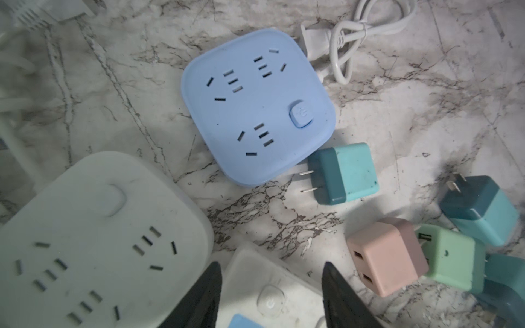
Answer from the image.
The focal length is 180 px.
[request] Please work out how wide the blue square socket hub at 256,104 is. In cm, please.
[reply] 9.8 cm
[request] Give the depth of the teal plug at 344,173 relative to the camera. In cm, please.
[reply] 13.9 cm
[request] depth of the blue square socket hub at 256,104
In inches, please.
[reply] 5.2 in
